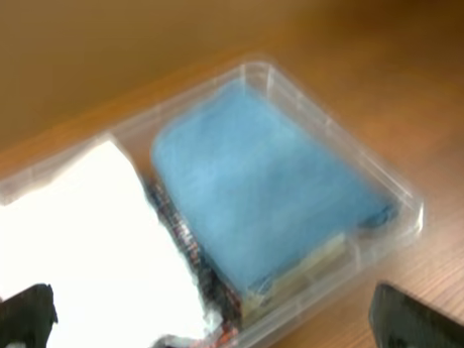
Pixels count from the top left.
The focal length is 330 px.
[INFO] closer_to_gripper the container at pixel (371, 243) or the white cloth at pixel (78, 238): The white cloth.
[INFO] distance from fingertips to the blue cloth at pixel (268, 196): 23.8 cm.
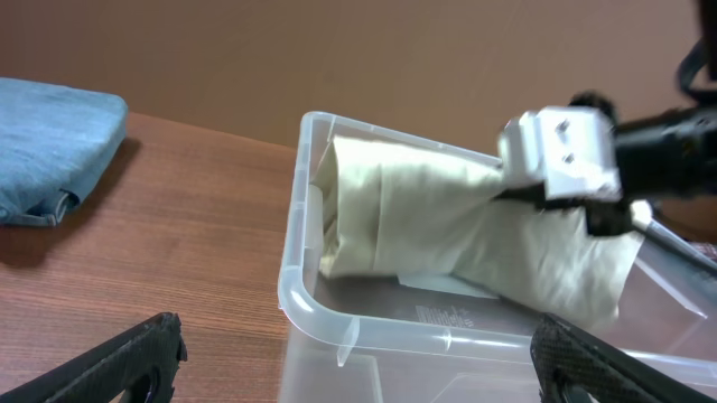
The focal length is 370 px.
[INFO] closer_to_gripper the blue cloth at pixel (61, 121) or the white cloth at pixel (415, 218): The white cloth.
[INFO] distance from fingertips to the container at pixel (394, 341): 6.9 cm.
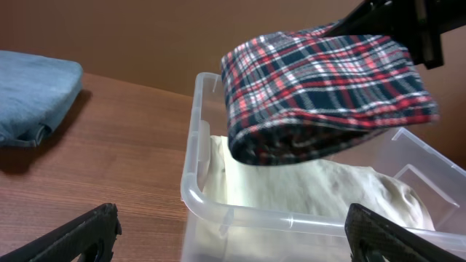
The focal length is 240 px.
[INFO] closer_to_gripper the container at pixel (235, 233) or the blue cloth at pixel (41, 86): The container.
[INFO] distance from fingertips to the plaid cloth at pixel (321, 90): 13.6 cm.
